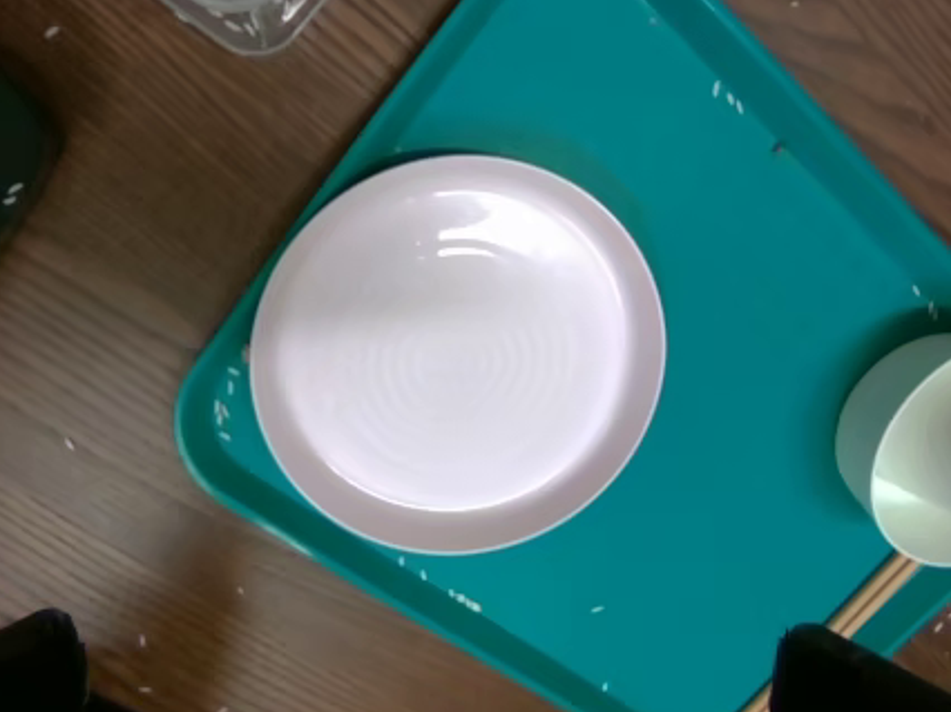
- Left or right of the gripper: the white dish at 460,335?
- Pretty sure it's right.
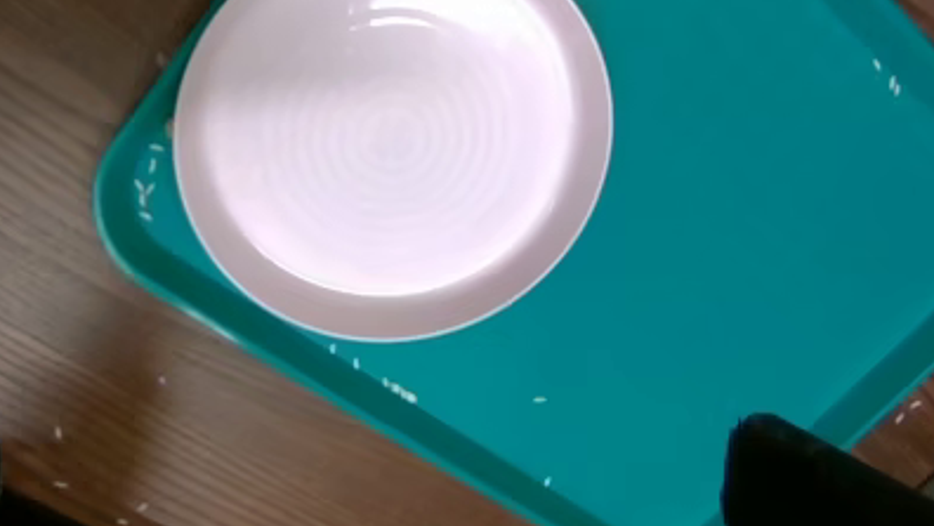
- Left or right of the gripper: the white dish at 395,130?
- Pretty sure it's right.
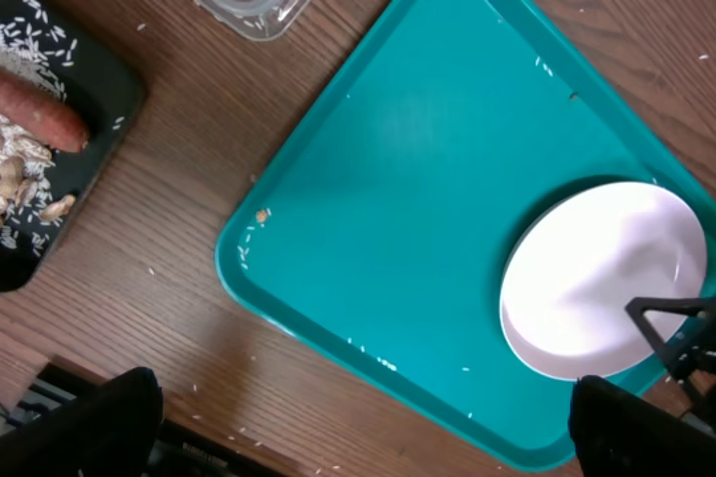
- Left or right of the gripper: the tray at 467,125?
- Pretty sure it's right.
